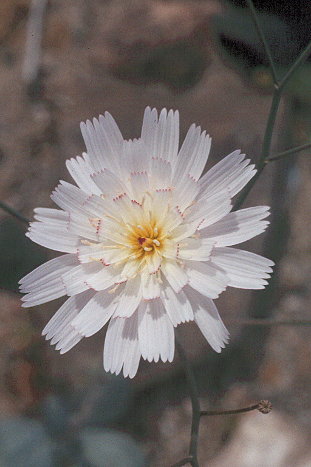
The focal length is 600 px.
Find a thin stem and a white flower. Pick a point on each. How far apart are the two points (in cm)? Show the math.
Thin stem: pixel (263, 149), depth ≈ 9.8 cm
White flower: pixel (144, 242), depth ≈ 9.9 cm
Difference in the image plane ≈ 2.5 cm
Depth difference = 9.9 - 9.8 = 0.1 cm
Straight-line distance = √(difference in the image plane² + depth difference²) = √(2.5² + 0.1²) = 2.5 cm
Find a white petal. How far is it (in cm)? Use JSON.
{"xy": [237, 226], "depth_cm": 9.3}
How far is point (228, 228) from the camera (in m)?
0.093
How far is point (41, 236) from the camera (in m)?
0.095
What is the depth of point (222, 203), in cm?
9.0
